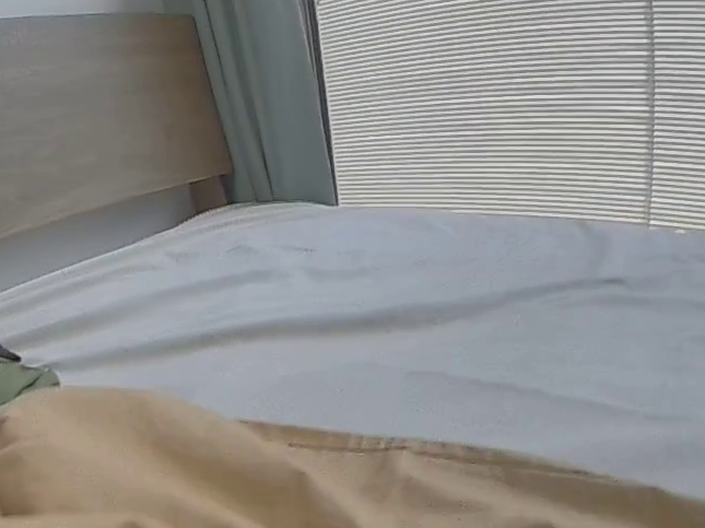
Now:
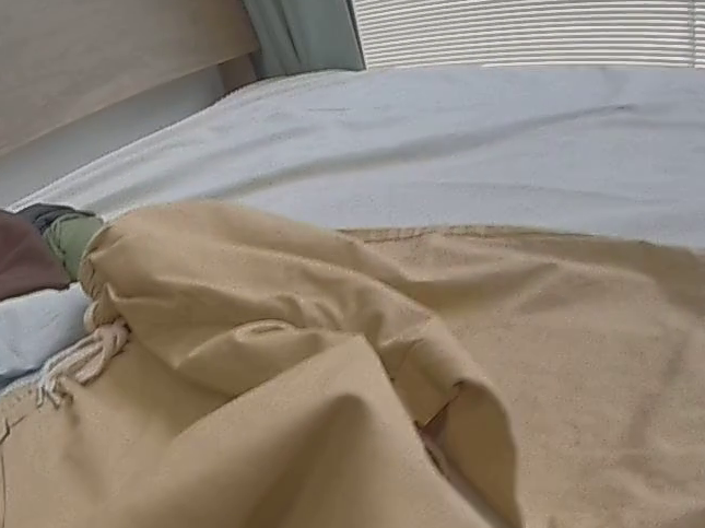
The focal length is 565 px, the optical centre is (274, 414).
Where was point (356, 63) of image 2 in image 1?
[329, 197]
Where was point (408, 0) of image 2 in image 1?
[383, 131]
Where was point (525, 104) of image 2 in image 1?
[504, 266]
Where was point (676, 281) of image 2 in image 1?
out of view
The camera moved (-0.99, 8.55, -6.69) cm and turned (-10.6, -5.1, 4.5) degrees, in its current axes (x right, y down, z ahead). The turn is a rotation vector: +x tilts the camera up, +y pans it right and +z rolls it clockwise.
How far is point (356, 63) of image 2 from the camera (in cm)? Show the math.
Match in image 1: (329, 197)
Lens distortion: too large to triangulate
Depth by eye ≈ 116.8 cm
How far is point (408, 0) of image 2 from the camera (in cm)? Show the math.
Match in image 1: (383, 131)
Lens distortion: too large to triangulate
Depth by eye ≈ 103.3 cm
